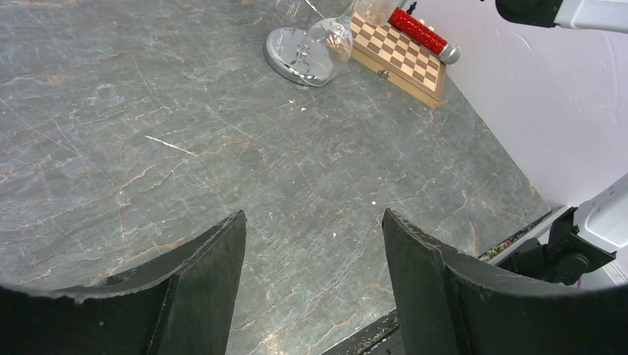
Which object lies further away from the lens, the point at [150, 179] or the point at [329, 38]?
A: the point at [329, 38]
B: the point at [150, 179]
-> A
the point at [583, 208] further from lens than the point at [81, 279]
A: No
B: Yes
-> B
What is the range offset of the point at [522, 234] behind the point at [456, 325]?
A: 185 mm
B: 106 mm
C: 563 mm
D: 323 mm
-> C
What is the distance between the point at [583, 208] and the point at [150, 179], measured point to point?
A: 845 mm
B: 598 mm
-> B
